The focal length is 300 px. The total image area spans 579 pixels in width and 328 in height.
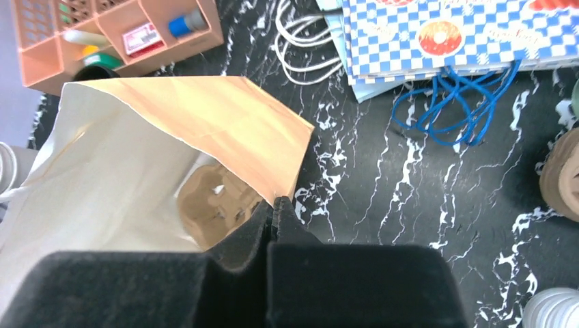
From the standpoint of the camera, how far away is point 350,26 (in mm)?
373

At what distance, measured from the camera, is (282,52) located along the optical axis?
467mm

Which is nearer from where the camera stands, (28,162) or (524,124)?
(524,124)

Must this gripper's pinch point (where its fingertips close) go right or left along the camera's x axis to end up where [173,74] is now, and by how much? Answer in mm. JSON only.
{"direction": "left", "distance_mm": 196}

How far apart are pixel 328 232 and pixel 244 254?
0.372 meters

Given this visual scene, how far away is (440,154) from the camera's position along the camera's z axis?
40.1cm

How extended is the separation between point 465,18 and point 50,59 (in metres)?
0.648

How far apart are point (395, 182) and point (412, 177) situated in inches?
0.89

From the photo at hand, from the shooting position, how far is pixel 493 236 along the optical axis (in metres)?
0.380

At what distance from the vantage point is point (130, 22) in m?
0.478

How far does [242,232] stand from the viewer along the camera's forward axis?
9.5 cm

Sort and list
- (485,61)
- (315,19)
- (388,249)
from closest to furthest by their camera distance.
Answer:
(388,249)
(485,61)
(315,19)

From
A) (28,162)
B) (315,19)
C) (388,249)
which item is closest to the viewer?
(388,249)

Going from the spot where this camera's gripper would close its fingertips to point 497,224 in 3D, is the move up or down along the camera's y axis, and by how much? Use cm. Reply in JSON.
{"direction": "down", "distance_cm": 5.7}

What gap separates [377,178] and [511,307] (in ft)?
0.755

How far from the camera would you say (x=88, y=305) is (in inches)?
1.16

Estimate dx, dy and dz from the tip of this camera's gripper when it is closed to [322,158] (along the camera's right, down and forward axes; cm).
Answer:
(5.6, -3.1, 29.2)

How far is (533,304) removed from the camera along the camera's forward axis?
1.171ft

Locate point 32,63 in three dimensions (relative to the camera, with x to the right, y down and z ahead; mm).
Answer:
(-436, -175, 496)

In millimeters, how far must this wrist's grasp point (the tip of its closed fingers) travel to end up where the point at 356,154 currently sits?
301

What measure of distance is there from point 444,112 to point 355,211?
18.3cm

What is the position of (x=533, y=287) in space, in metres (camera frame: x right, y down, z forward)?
(0.304, 0.150, 0.365)

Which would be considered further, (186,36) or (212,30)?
(186,36)

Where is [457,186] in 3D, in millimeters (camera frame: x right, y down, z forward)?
(224, 26, 394)

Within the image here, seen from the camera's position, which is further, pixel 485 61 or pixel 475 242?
pixel 475 242

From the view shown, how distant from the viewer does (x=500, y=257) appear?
1.234 feet

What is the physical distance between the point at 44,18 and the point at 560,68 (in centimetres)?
82.8
